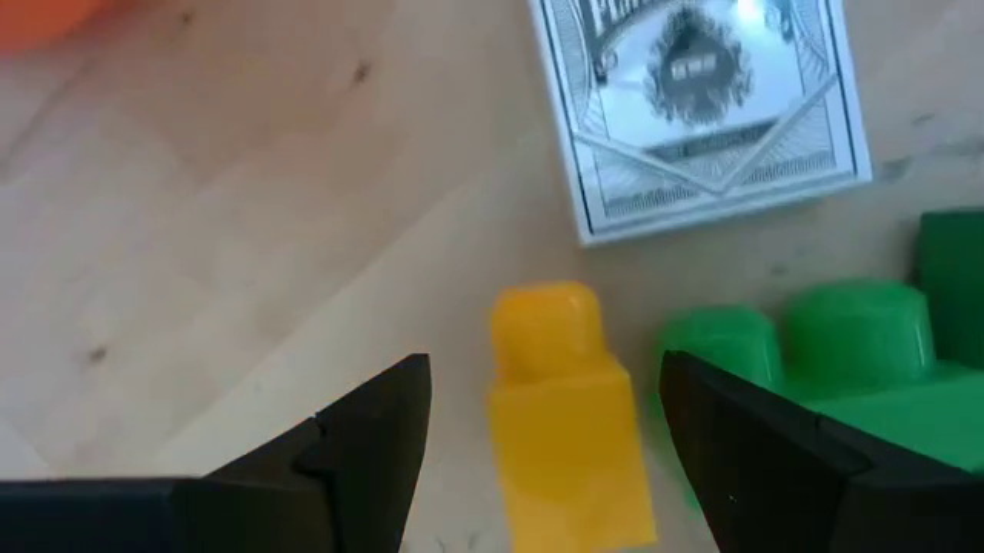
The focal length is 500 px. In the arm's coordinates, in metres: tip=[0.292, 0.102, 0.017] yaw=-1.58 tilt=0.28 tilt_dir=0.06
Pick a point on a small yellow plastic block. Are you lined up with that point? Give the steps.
Small yellow plastic block: pixel (561, 415)
Where the gripper would land: (541, 368)
Offset right in the image ≈ 0.003 m
Offset up in the image ≈ -0.008 m
Image right, in the arm's axes = (cos(yaw), sin(yaw)) = (cos(-1.58), sin(-1.58)) = (-0.009, -1.000)
Image up, in the arm's axes = (-sin(yaw), cos(yaw)) = (1.000, -0.009)
Move = offset right × image right + offset up × image up = 0.003 × (-0.009, -1.000) + (-0.008) × (1.000, -0.009) = (-0.008, -0.003) m
New position = tip + move = (0.292, 0.102) + (-0.008, -0.003) = (0.284, 0.099) m
Distance to move = √((-0.008)² + (-0.003)²) = 0.009 m
Lined up (within 0.02 m)? 0.009 < 0.02, so yes
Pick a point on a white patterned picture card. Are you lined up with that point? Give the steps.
White patterned picture card: pixel (706, 105)
Where the gripper would land: (541, 368)
Offset right in the image ≈ 0.035 m
Offset up in the image ≈ 0.057 m
Image right, in the arm's axes = (cos(yaw), sin(yaw)) = (cos(-1.58), sin(-1.58)) = (-0.009, -1.000)
Image up, in the arm's axes = (-sin(yaw), cos(yaw)) = (1.000, -0.009)
Move = offset right × image right + offset up × image up = 0.035 × (-0.009, -1.000) + 0.057 × (1.000, -0.009) = (0.057, -0.036) m
New position = tip + move = (0.292, 0.102) + (0.057, -0.036) = (0.349, 0.066) m
Distance to move = √(0.057² + (-0.036)²) = 0.067 m
Lined up (within 0.02 m)? 0.067 ≥ 0.02, so no
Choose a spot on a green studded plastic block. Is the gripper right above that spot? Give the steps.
Green studded plastic block: pixel (832, 346)
Where the gripper would land: (541, 368)
Offset right in the image ≈ 0.064 m
Offset up in the image ≈ 0.005 m
Image right, in the arm's axes = (cos(yaw), sin(yaw)) = (cos(-1.58), sin(-1.58)) = (-0.009, -1.000)
Image up, in the arm's axes = (-sin(yaw), cos(yaw)) = (1.000, -0.009)
Move = offset right × image right + offset up × image up = 0.064 × (-0.009, -1.000) + 0.005 × (1.000, -0.009) = (0.004, -0.064) m
New position = tip + move = (0.292, 0.102) + (0.004, -0.064) = (0.296, 0.038) m
Distance to move = √(0.004² + (-0.064)²) = 0.064 m
Lined up (within 0.02 m)? 0.064 ≥ 0.02, so no
